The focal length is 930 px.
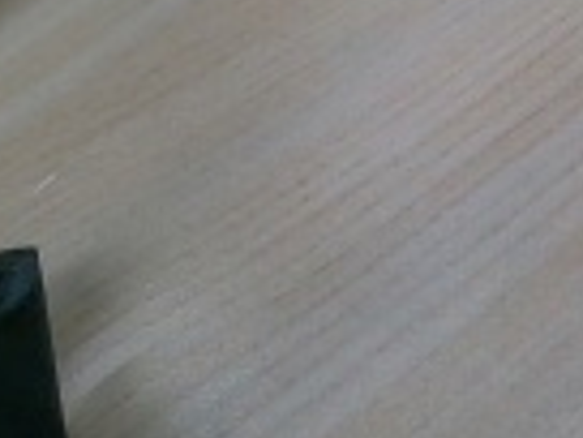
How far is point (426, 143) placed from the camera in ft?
0.372

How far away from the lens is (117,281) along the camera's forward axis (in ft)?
0.364

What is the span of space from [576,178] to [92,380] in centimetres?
6.0

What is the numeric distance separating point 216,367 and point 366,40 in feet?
0.152

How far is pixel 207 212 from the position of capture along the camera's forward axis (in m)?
0.113

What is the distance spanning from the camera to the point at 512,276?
0.104 m

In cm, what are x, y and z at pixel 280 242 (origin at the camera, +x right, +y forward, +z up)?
(-0.1, 11.0, -0.3)

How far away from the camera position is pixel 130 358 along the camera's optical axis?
106 mm

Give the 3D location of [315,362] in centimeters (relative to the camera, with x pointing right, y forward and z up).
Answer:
(0.3, 10.3, -1.6)

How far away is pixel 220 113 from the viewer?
119 mm

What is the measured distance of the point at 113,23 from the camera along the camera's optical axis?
0.418ft

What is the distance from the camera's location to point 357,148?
0.375 ft

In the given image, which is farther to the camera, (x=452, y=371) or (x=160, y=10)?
(x=160, y=10)

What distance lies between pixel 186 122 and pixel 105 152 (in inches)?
0.41

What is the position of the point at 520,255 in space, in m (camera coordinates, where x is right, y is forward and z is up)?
(0.027, 0.105, -0.004)

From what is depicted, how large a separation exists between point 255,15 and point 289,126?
1.8 centimetres

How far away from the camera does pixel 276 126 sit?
11.7cm

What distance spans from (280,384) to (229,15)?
0.167 feet
